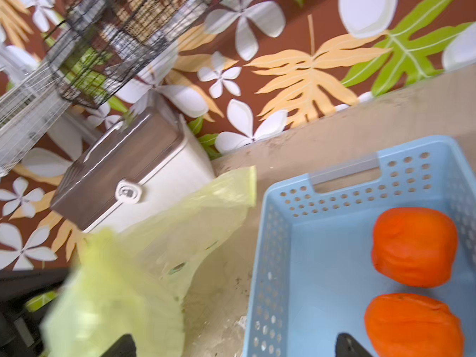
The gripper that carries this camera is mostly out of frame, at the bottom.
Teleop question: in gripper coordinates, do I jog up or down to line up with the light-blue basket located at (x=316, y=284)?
Down
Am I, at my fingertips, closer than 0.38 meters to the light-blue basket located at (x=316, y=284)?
Yes
